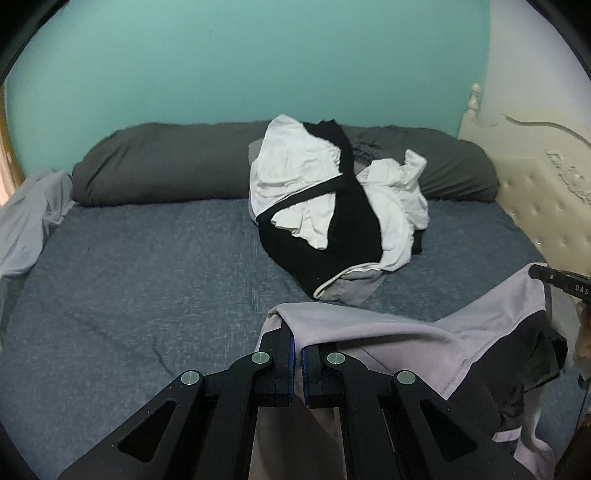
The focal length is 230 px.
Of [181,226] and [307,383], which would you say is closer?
[307,383]

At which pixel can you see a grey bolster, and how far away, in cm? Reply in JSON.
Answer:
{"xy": [166, 166], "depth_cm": 54.1}

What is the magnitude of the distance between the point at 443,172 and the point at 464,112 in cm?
59.5

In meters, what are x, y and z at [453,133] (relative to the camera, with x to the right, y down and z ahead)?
(0.859, -0.654, 0.894)

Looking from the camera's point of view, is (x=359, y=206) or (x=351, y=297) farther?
(x=359, y=206)

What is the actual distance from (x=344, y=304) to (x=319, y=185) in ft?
0.899

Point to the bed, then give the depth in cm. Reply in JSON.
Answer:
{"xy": [129, 277], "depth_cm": 41.0}

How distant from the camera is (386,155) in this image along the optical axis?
0.641 meters

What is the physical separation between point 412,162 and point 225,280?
0.625 m

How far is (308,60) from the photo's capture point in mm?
641

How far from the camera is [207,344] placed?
1.128ft

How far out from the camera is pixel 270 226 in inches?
19.93

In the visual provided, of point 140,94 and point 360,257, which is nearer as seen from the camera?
point 360,257

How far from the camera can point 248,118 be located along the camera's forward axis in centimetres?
78.7

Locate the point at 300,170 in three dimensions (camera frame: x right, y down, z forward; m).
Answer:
(0.009, -0.198, 0.523)

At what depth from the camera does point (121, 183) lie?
1.693 feet

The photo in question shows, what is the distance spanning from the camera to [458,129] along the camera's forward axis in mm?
874

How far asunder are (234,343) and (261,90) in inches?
33.94

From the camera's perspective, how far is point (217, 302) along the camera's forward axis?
406 mm
